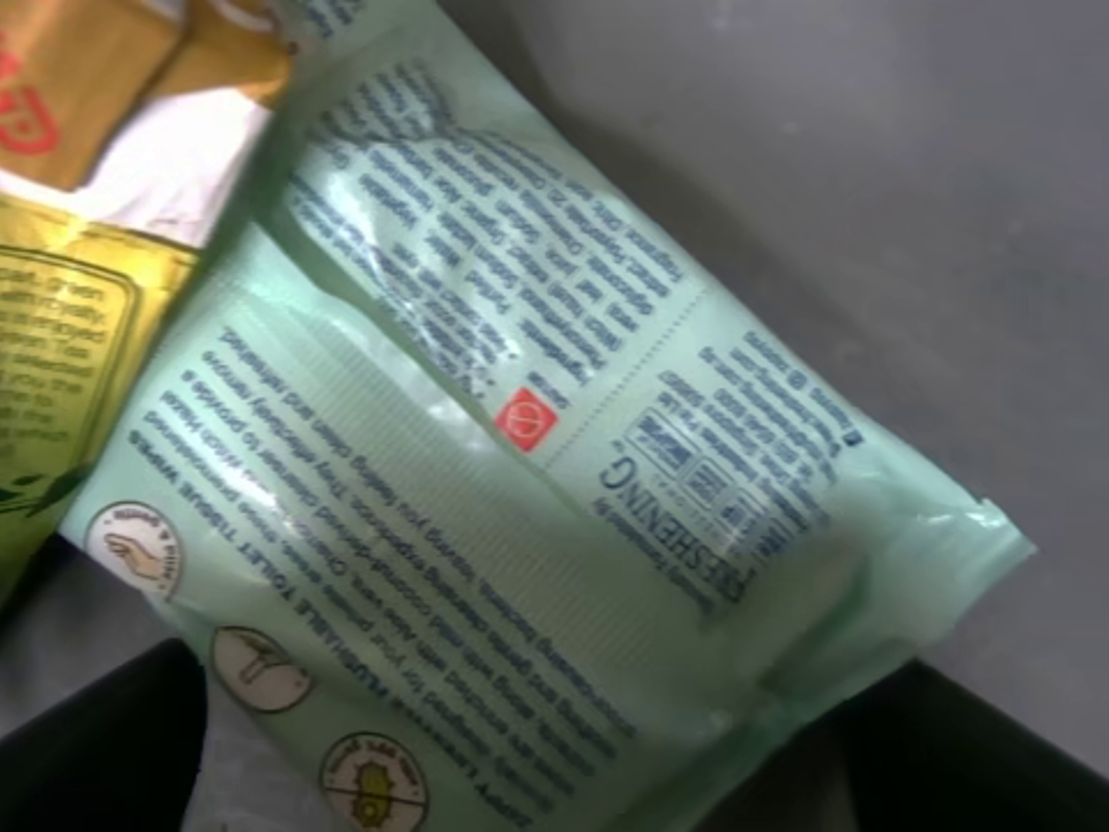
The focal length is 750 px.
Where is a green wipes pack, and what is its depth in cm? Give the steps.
Position in the image: (532, 507)
Endpoints: (257, 722), (681, 248)
Apparent size = sqrt((681 - 257)^2 + (722 - 248)^2) = 636 px
Actual size: about 7.1 cm
Depth = focal length * actual size / apparent size = 750 * 7.1 / 636 = 8.4 cm
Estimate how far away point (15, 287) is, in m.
0.06
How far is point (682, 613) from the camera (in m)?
0.08
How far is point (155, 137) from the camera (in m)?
0.06
